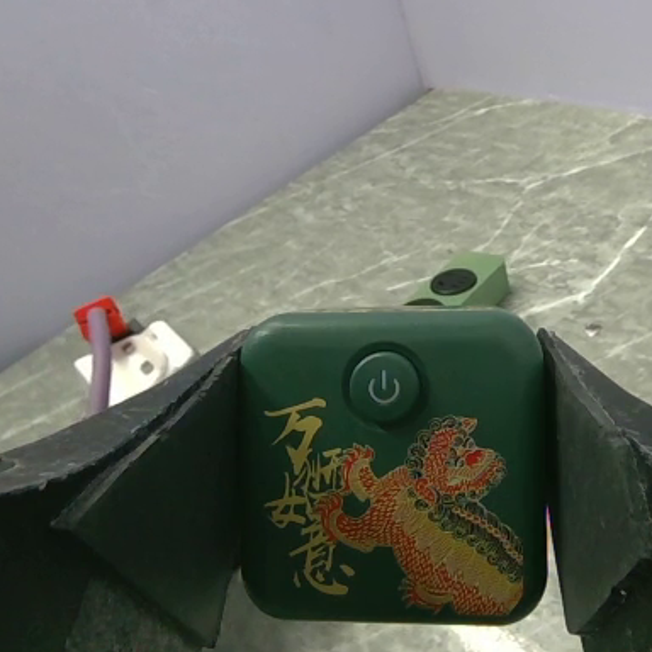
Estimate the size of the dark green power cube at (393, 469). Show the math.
Physical size ~ 5.4 cm
Edges: (393, 311), (393, 620)
Size in pixels = 620 - 311 = 309 px
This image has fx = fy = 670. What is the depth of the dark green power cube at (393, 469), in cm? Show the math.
Distance from the camera = focal length * physical size / size in pixels = 670 * 5.4 / 309 = 11.7 cm
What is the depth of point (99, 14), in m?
0.721
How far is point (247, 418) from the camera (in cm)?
12.1
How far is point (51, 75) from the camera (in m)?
0.709
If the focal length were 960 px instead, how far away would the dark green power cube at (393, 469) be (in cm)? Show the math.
Distance from the camera = focal length * physical size / size in pixels = 960 * 5.4 / 309 = 16.8 cm
